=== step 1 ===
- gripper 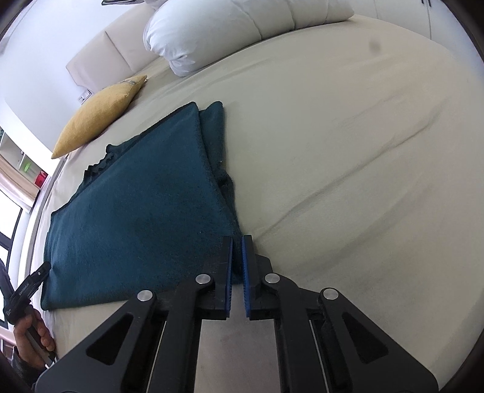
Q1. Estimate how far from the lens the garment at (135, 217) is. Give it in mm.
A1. 181 millimeters

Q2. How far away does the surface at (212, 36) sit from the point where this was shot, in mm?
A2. 325 millimeters

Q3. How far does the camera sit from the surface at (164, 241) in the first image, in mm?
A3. 155 millimeters

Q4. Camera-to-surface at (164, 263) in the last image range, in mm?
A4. 145 millimeters

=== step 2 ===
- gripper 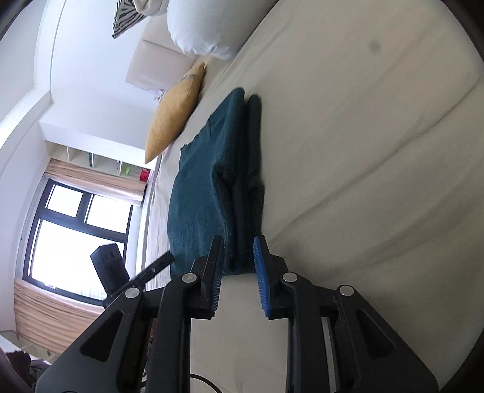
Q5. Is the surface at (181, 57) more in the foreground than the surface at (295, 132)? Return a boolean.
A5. false

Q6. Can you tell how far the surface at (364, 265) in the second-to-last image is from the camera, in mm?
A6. 99 millimeters

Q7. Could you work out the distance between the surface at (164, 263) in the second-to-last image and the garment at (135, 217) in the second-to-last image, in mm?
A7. 70 millimeters

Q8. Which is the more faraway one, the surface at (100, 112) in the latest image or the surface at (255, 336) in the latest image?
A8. the surface at (100, 112) in the latest image

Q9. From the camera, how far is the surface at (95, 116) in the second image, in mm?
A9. 1696 millimeters

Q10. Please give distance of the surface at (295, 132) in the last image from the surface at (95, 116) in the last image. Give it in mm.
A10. 2620 millimeters

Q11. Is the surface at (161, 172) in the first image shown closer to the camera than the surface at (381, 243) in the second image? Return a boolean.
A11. false

